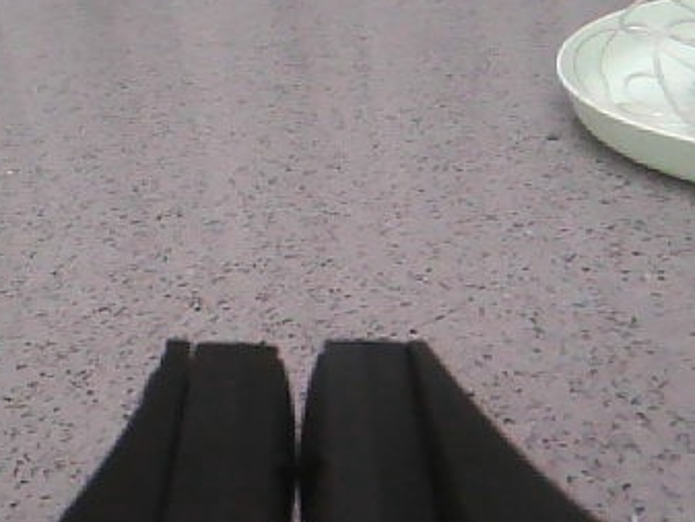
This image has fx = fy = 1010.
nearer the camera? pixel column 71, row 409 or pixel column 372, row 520 Pixel column 372, row 520
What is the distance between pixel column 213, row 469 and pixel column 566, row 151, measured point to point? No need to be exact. 12 inches
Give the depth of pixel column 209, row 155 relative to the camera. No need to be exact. 16 inches
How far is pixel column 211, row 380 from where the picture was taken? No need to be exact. 4 inches
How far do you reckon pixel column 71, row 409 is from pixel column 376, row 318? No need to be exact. 3 inches
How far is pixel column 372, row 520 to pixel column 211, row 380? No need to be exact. 1 inch
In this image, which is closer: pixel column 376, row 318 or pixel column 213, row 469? Pixel column 213, row 469
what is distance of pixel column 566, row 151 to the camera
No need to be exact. 14 inches
